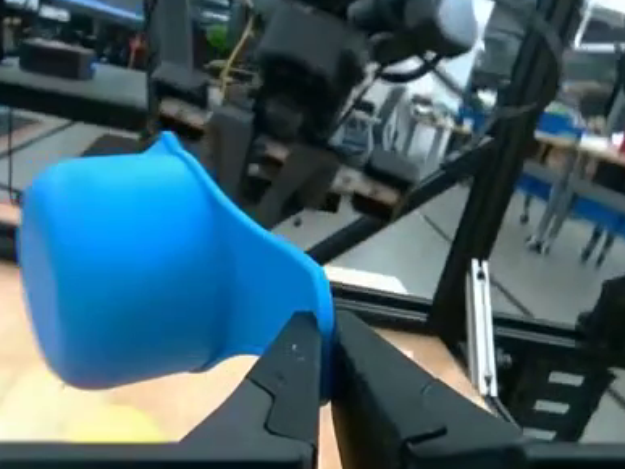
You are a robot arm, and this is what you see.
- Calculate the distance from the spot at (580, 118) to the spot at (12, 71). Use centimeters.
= 447.2
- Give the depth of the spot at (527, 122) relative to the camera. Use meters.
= 0.558
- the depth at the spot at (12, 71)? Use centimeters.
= 87.7
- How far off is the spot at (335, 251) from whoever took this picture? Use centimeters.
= 59.7
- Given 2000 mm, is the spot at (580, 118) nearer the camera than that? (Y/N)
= N
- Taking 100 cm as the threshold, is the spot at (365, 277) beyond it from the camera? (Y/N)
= N
